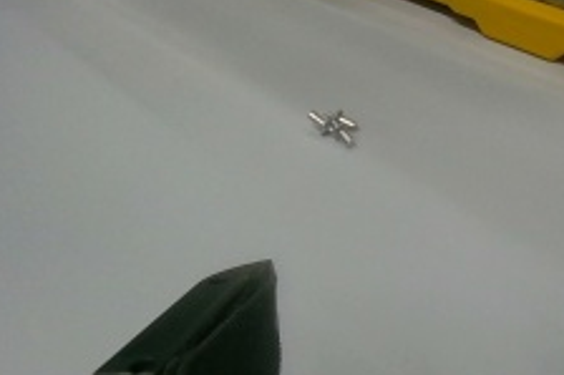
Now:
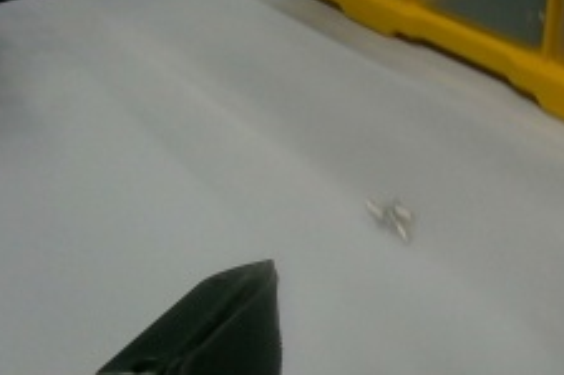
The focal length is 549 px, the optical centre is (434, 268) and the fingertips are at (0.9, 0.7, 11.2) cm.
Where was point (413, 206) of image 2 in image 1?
[357, 116]
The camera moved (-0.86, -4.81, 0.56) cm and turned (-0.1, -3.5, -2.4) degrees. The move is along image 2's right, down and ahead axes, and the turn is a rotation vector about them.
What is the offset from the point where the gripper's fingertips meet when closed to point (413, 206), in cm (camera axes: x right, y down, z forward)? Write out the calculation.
Same point in image 1: (357, 116)
Lens distortion: small
Corrected for the turn = (357, 116) rotated by (0.1, 3.5, 2.4) degrees = (397, 114)
Shift in y = 114 - 206 = -92 px
Pixels from centre = 114 - 268 = -154 px
Depth = (focal length · move down - pixels from centre · move ahead) / shift = (549 · (-4.81) - (-154) · 0.56) / (-92) = (-2640.69 - (-86.24)) / (-92) = -2554.45 / (-92) = 27.8 cm
Right of the camera = (x - centre x) · depth / focal length = (413 - 434) · 27.8 / 549 = -1.1 cm
Down from the camera = (y - centre y) · depth / focal length = (206 - 268) · 27.8 / 549 = -3.1 cm
Offset = (right, down, depth) - fingertips = (-1.1, -3.1, 27.8) - (0.9, 0.7, 11.2) = (-2.0, -3.8, 16.6) cm
Would the fingertips close on that exact spot? no
